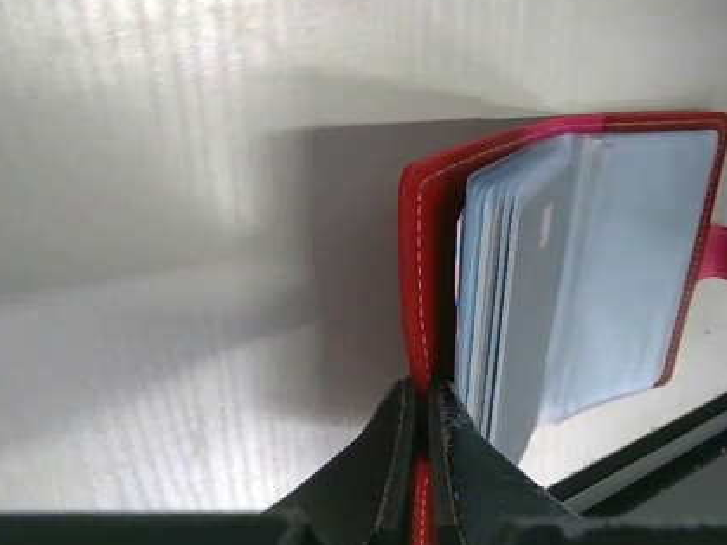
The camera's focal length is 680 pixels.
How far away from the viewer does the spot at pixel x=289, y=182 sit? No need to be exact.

~15 centimeters

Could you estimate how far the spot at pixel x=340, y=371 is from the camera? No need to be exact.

~18 centimeters

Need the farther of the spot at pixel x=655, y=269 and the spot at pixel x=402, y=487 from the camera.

the spot at pixel x=655, y=269

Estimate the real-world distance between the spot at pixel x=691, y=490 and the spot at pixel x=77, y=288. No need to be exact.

~29 centimeters

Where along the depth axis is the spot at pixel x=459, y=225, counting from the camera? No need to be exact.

~13 centimeters

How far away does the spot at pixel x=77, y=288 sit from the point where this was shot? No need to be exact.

~14 centimeters

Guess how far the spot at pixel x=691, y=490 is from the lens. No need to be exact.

~31 centimeters

